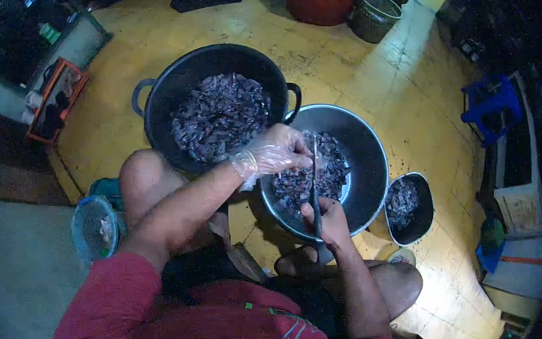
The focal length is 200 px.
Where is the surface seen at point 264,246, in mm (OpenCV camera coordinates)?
(-20, 286, 724)

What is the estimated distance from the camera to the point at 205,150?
0.579 metres

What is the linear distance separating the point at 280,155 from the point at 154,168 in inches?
9.11

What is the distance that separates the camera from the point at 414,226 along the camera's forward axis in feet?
2.269

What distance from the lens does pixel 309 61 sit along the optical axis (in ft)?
2.875

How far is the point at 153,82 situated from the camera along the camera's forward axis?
508 mm

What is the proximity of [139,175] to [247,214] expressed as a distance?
0.489 metres

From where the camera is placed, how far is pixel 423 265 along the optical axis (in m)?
0.723

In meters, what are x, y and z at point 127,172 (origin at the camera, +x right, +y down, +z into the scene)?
(-0.279, 0.004, 0.326)

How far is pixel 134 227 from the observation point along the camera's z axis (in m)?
0.274

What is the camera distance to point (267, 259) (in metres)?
0.717

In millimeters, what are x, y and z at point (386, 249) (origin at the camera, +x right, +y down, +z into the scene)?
(515, 341, 739)

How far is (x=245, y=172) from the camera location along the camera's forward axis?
0.314m

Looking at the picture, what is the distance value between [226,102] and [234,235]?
487 millimetres

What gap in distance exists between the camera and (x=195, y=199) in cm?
29.7

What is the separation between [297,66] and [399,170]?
67.0cm
